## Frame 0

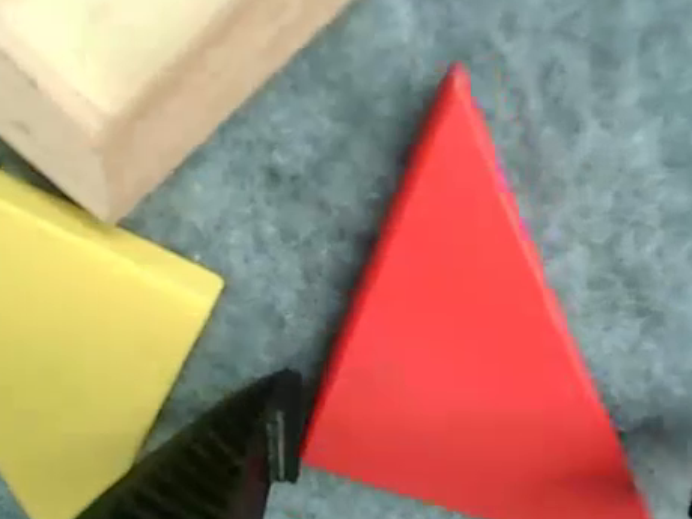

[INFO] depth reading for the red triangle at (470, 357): 0.104 meters
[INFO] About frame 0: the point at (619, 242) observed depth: 0.103 meters
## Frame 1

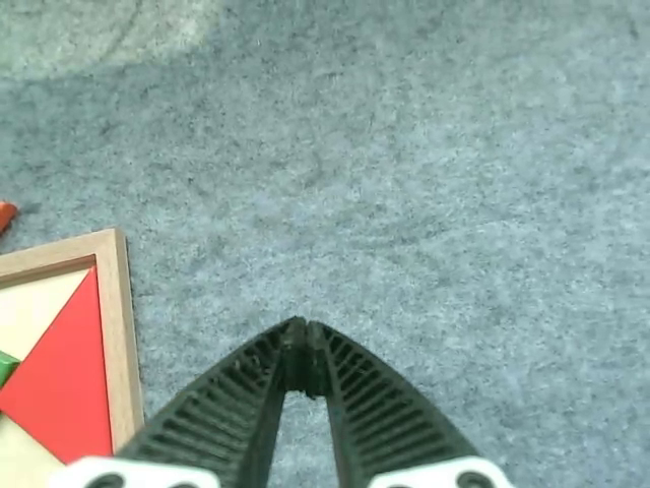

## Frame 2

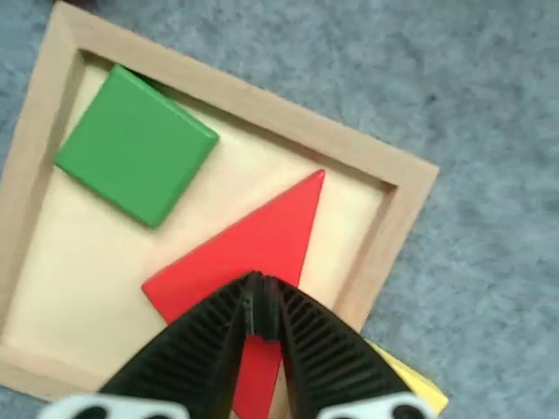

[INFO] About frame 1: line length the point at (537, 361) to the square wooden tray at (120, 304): 0.171 meters
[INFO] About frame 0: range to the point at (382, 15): 0.092 meters
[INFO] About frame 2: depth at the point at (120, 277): 0.130 meters
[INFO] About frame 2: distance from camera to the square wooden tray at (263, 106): 0.116 meters
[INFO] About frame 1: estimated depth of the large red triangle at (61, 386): 0.186 meters
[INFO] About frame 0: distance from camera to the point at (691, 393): 0.113 meters
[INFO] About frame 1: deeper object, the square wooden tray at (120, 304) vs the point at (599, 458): The square wooden tray at (120, 304)
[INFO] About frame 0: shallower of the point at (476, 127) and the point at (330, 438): The point at (476, 127)
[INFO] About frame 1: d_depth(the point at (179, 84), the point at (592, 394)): 0.057 meters
